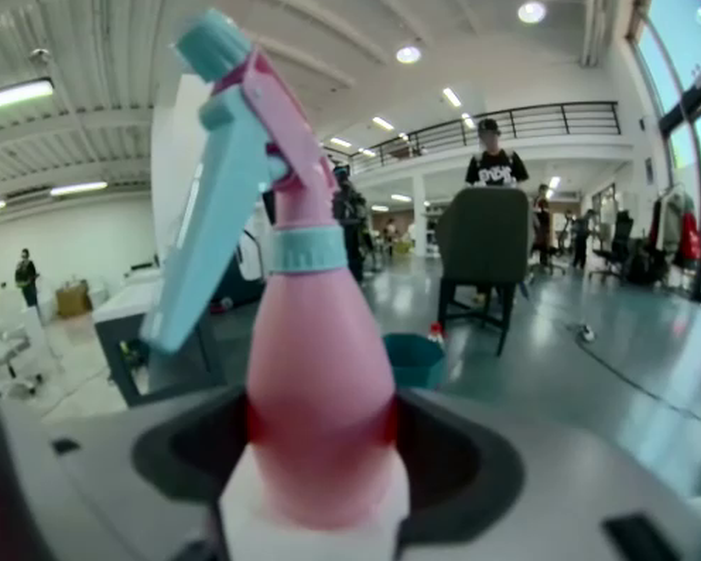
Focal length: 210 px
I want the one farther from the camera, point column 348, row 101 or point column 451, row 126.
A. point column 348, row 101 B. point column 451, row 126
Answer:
A
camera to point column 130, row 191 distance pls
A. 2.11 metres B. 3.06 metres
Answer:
B
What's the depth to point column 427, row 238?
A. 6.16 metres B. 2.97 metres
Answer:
A
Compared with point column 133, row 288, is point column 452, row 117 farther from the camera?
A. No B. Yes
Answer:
B
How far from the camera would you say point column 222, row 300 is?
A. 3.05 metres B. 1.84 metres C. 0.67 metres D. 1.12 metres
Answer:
B
